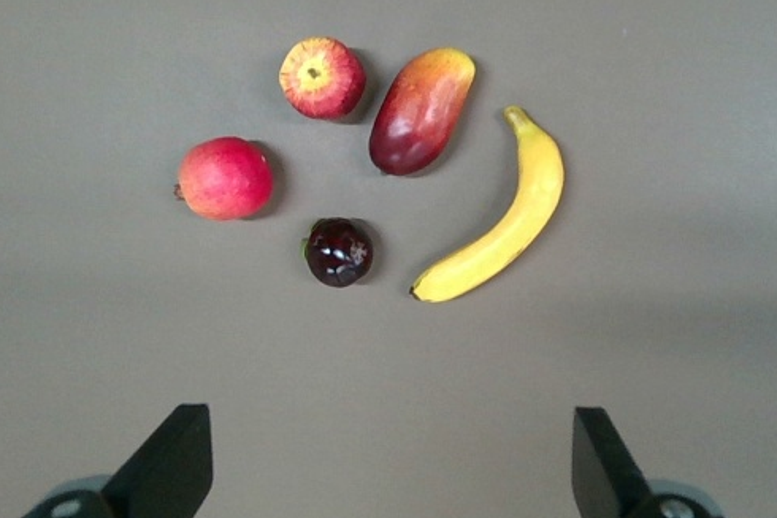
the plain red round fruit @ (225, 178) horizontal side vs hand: left
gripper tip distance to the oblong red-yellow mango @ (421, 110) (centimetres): 37.1
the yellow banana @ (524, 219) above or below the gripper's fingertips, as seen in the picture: above
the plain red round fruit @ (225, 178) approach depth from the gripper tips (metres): 0.365
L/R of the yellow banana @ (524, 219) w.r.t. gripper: right
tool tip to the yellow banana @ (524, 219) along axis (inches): 14.2
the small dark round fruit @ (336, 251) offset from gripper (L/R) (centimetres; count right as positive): -7.0
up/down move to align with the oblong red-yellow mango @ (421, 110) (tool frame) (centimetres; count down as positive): -11.1
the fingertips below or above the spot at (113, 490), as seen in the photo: above
